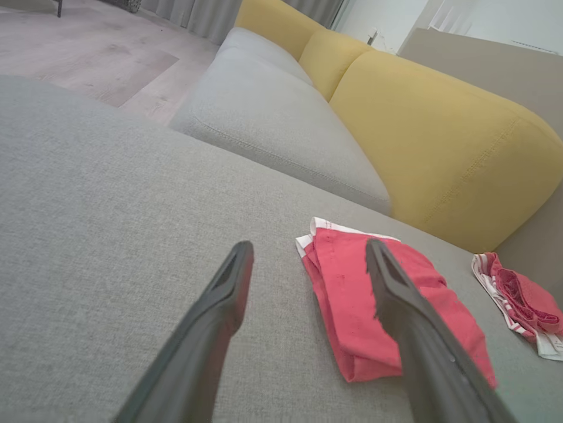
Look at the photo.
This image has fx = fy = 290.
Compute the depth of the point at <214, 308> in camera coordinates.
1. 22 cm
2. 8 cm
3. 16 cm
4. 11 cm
2.
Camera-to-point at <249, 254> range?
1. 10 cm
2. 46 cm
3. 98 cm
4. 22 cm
1.
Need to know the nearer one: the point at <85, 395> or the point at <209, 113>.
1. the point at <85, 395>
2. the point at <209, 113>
1.
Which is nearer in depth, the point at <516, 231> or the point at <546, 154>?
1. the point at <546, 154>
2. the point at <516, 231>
1.
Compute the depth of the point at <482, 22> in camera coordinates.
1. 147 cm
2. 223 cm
1.
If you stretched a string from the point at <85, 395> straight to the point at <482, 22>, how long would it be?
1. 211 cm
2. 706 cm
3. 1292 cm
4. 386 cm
1.
